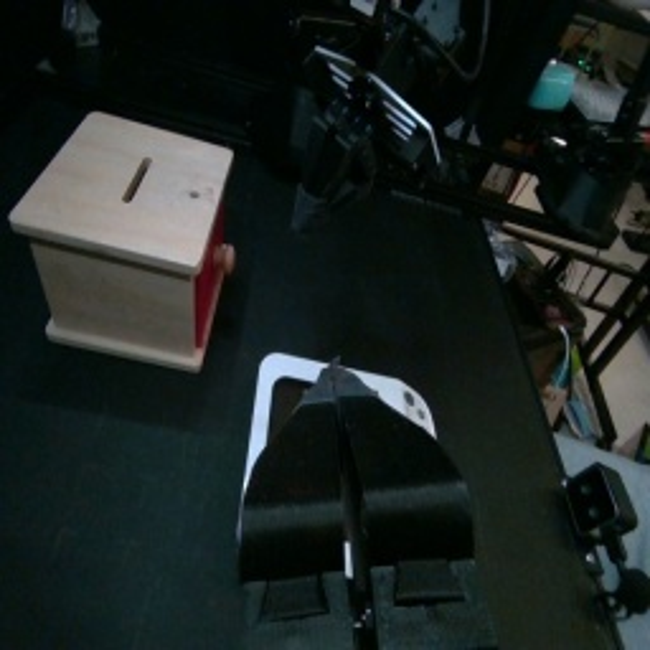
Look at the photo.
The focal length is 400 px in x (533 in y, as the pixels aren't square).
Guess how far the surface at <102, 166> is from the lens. 13.5 in
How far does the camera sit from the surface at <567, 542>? 14.6 in
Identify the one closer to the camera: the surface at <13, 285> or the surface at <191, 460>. the surface at <191, 460>
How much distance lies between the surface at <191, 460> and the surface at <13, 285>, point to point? 9.1 in
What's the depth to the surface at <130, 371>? 14.5 in
